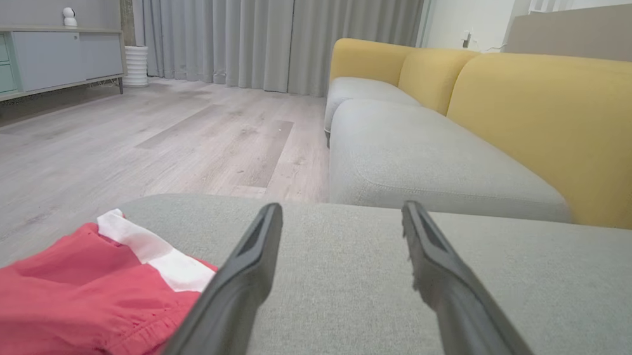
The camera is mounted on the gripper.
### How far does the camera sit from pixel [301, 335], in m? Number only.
0.26

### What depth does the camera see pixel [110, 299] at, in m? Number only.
0.22

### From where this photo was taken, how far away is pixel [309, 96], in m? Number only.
3.66

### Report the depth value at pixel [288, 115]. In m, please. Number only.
2.67

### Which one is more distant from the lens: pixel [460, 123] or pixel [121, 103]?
pixel [121, 103]

